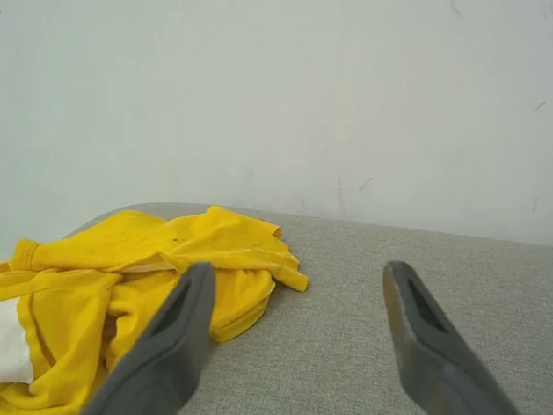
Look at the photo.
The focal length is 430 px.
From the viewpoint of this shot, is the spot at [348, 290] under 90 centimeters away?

Yes

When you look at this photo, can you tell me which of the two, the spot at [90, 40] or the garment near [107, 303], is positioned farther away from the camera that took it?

The spot at [90, 40]

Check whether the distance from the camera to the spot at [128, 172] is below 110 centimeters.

Yes

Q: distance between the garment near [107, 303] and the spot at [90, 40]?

49.8 centimeters

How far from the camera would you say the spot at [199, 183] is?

71.2 centimeters

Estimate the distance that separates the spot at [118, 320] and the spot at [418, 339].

25.3 centimeters

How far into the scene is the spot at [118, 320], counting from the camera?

29.1 centimeters

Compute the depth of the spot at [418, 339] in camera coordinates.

7.8 centimeters

